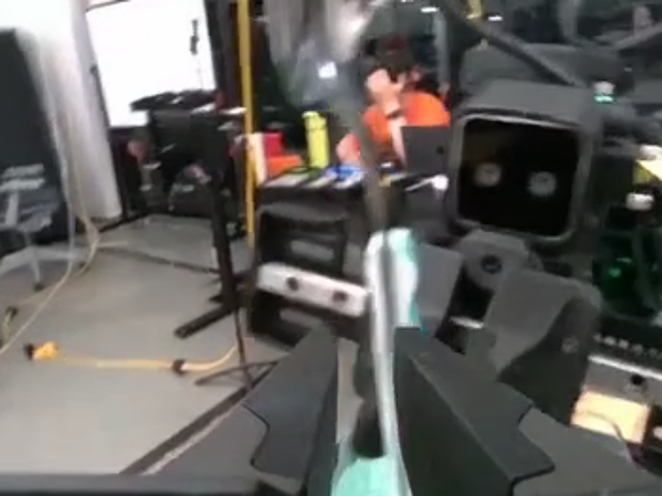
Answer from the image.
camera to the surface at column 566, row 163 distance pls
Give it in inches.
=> Roughly 8.2 inches from the viewpoint.
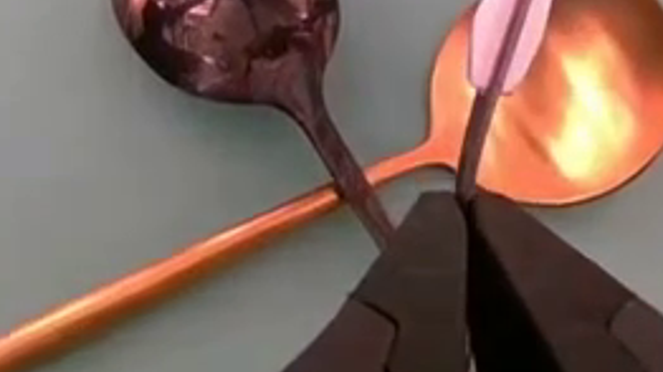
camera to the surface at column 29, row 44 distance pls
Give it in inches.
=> Roughly 7.2 inches from the viewpoint.
